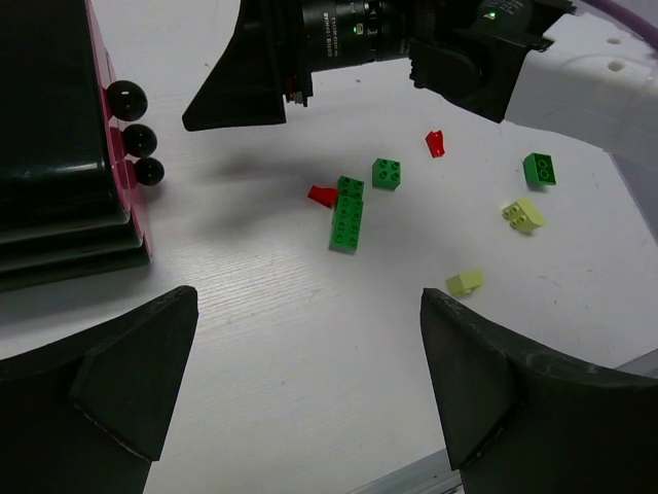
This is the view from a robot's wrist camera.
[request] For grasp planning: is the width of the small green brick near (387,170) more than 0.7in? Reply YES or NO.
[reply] YES
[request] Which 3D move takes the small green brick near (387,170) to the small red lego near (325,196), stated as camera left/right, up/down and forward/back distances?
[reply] 3in to the left / 1in down / 1in back
